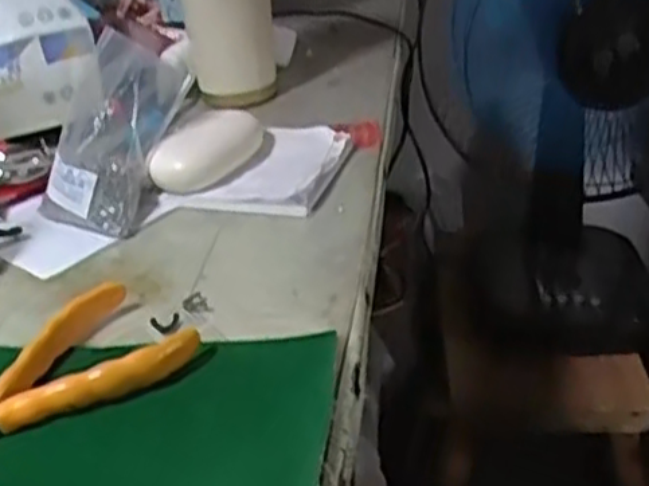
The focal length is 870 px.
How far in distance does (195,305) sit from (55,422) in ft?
0.336

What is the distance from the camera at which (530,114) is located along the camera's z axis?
37.08 inches

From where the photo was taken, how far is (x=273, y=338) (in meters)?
0.442

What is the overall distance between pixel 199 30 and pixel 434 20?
24.1 centimetres

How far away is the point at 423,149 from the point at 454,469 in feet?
1.382

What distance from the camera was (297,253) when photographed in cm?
52.6

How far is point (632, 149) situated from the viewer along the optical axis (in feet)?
3.245

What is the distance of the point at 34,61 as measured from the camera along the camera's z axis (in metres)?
0.653

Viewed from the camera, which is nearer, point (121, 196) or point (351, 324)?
point (351, 324)

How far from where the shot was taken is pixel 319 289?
0.484 meters

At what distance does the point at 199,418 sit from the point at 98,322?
10.1cm

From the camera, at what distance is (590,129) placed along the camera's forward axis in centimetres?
94.6

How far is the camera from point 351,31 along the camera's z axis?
91.9cm

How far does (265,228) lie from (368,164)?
11.0 cm

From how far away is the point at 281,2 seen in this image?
4.158ft

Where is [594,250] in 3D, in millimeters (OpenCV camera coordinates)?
(329, 9, 1065)

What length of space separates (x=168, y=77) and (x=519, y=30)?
1.050 feet

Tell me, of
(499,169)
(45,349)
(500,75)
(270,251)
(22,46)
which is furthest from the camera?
(499,169)

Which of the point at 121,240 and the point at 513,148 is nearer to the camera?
the point at 121,240

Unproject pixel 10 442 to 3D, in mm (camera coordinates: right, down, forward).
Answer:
(-140, 89, 391)

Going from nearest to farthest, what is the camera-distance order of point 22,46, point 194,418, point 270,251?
point 194,418, point 270,251, point 22,46

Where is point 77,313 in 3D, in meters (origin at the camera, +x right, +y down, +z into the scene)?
(-0.127, 0.036, 0.449)

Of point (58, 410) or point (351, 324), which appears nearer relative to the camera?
point (58, 410)
